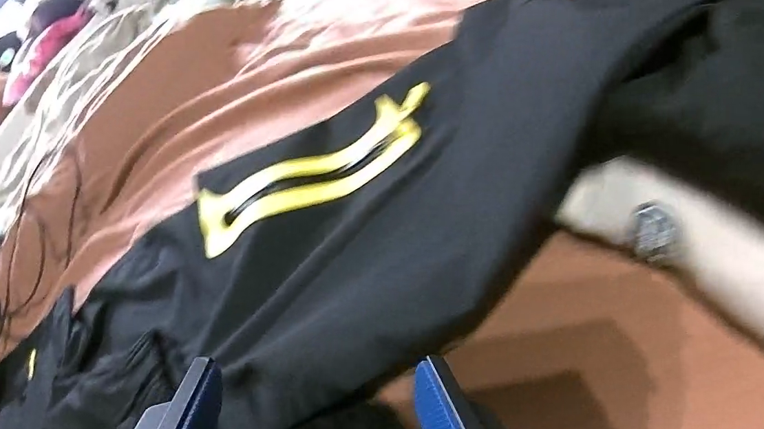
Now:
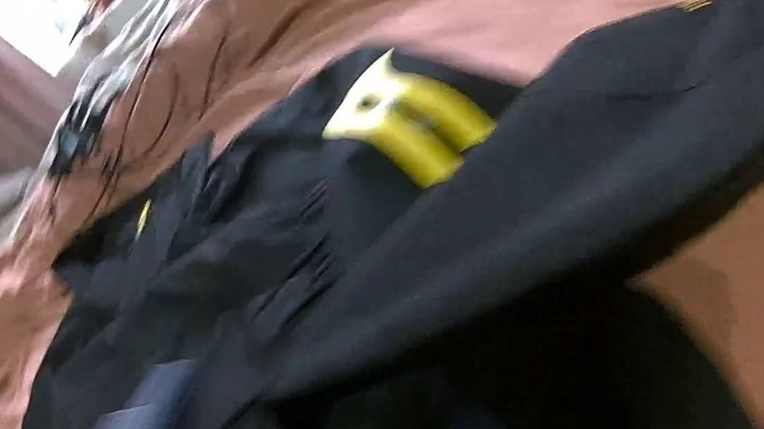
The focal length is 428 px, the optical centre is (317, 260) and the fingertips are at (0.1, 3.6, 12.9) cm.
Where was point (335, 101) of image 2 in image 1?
[158, 256]
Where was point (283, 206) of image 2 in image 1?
[120, 358]
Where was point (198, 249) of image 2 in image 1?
[68, 397]
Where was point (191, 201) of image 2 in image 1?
[61, 352]
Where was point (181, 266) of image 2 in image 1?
[57, 411]
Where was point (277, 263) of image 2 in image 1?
[116, 411]
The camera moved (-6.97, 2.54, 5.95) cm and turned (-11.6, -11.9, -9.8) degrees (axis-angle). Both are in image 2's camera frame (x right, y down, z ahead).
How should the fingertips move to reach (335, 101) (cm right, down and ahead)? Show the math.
Same point in image 1: (158, 256)
Lens distortion: too large to triangulate
Depth ~ 31.1 cm
Right of the camera ~ 1.4 cm
Down from the camera ~ -12.2 cm
From the fingertips = (right, down, depth) - fingertips = (1.4, -12.2, 31.1) - (0.1, 3.6, 12.9) = (1.3, -15.8, 18.2) cm
Between the fingers? no
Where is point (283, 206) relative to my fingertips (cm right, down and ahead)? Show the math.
Same point in image 1: (120, 358)
Lens distortion: too large to triangulate
Depth ~ 25.8 cm
Right of the camera = (x - centre x) * depth / focal length = (283 - 317) * 25.8 / 428 = -2.0 cm
Down from the camera = (y - centre y) * depth / focal length = (206 - 260) * 25.8 / 428 = -3.3 cm
From the fingertips = (right, down, depth) - fingertips = (-2.0, -3.3, 25.8) - (0.1, 3.6, 12.9) = (-2.1, -6.9, 12.9) cm
Between the fingers? no
